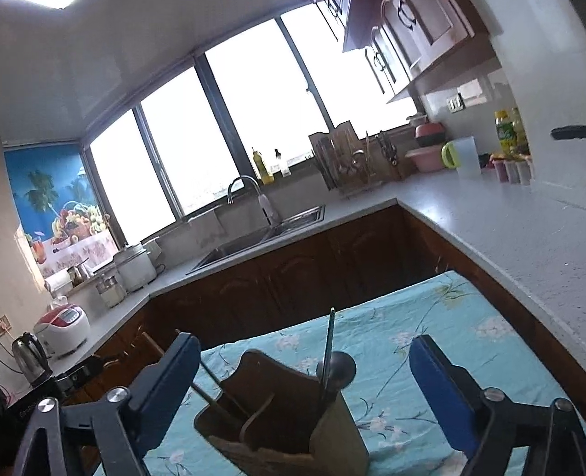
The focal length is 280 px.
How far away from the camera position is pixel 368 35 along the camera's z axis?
4.301ft

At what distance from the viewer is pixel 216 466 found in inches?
11.44

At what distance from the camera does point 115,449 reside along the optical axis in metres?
0.043

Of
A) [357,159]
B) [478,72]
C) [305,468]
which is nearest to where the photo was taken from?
[305,468]

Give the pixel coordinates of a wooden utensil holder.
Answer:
(292, 439)

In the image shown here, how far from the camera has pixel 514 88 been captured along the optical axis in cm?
47.9

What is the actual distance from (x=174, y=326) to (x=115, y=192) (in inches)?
59.50

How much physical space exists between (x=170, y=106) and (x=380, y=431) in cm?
244.2

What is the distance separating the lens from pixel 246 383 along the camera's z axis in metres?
0.251

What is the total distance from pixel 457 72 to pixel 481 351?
123.2cm

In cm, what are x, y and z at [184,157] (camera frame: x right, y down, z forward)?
(-85.3, -64.2, 206.0)

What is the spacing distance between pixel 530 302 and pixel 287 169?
5.329ft

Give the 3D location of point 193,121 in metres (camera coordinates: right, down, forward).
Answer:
(-0.785, -0.915, 1.994)

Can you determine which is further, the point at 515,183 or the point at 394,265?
the point at 394,265

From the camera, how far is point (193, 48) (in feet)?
5.963

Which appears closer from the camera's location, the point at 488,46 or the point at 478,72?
the point at 488,46

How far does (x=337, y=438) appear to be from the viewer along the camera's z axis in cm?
19.6

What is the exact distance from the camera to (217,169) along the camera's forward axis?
203.8cm

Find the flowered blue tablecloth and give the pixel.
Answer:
(412,333)

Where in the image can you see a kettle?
[30, 356]
